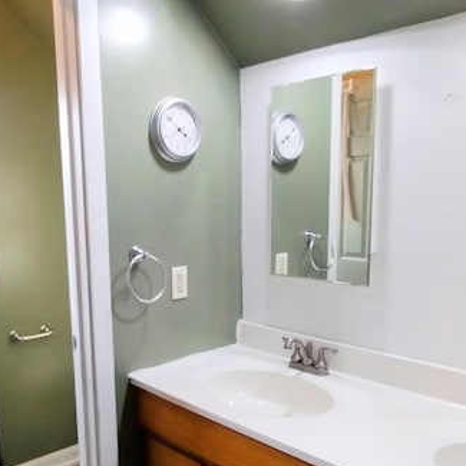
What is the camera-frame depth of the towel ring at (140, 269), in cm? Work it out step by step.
Opposite edges: (143, 249), (143, 306)
Physical size across the line of sight: about 19.8 cm
Size in the image = 306 - 249 = 57 px
Focal length: about 540 px
Depth = focal length * physical size / size in the image = 540 * 19.8 / 57 = 187.6 cm
